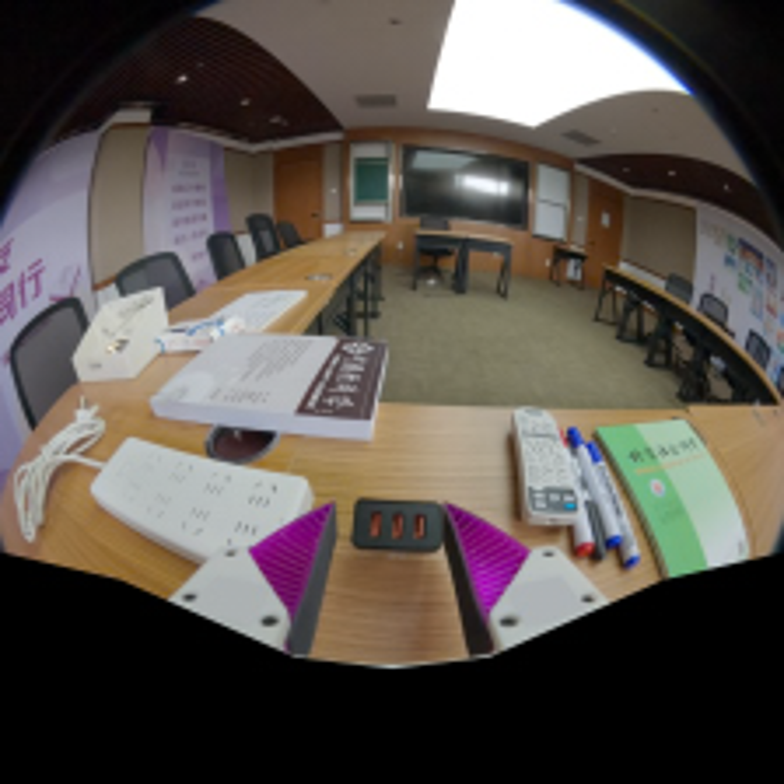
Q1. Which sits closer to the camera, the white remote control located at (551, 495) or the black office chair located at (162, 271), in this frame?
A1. The white remote control.

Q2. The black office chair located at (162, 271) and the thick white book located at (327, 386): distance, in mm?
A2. Approx. 1435 mm.

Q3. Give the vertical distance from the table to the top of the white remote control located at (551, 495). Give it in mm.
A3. Approx. 26 mm.

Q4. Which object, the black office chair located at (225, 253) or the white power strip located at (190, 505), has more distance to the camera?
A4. The black office chair.

